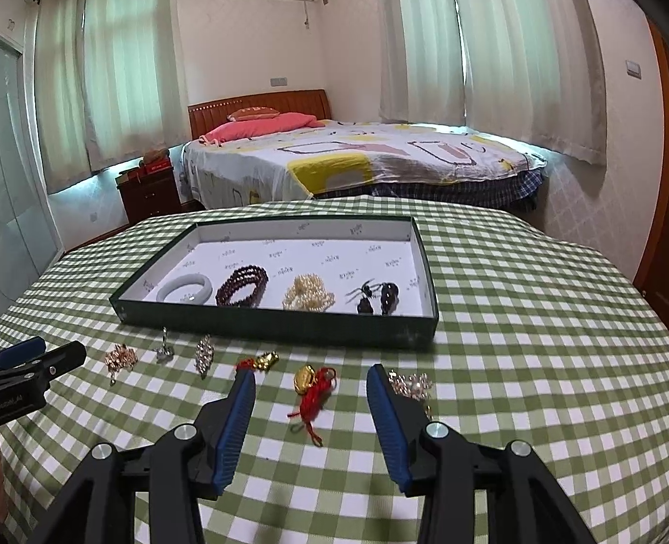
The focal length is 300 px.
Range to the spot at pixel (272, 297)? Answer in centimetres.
~29.6 cm.
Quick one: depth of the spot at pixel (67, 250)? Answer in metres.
~1.802 m.
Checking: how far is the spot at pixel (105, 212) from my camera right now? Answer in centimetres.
~193.2 cm.
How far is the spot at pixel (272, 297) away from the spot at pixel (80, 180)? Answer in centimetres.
~246.4 cm.
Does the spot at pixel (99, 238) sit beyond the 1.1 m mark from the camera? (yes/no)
Yes.
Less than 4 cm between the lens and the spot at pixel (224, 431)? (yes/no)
No.
